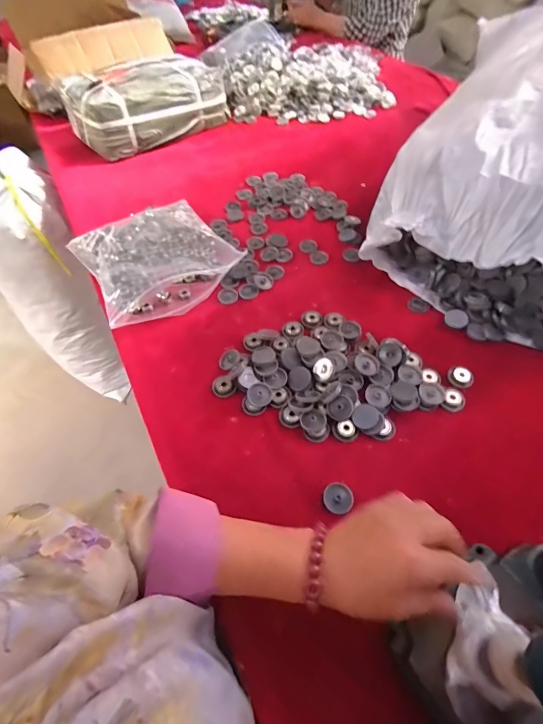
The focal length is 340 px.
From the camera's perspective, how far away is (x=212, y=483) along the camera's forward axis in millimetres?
397

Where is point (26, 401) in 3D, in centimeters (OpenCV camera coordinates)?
(-101.2, 16.2, 139.2)

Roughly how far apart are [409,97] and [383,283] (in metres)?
0.994

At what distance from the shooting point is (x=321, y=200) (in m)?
0.745

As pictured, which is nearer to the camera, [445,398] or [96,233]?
[445,398]

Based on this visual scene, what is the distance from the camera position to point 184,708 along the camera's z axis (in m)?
0.204

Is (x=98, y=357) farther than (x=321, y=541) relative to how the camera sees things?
Yes

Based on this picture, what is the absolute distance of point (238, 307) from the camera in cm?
56.8

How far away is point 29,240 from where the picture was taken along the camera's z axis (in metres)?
0.870

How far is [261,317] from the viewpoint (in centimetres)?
55.9

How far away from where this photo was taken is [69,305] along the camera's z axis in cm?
103.1

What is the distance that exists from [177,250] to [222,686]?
0.607 metres

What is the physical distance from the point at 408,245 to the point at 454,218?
0.080 metres

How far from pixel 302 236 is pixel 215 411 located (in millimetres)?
412

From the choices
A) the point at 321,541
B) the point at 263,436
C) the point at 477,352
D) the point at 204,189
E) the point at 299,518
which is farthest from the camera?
the point at 204,189

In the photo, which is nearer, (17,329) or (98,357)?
(98,357)

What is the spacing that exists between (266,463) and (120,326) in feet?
1.012

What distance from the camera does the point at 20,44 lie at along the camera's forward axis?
105.9cm

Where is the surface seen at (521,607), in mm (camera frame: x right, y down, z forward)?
(224, 219, 302)

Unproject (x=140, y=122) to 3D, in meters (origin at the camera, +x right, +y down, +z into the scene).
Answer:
(-0.328, -0.597, 0.841)

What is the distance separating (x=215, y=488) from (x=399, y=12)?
2.194m

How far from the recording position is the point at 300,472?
1.334ft

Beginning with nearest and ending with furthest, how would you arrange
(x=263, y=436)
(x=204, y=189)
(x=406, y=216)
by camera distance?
1. (x=263, y=436)
2. (x=406, y=216)
3. (x=204, y=189)
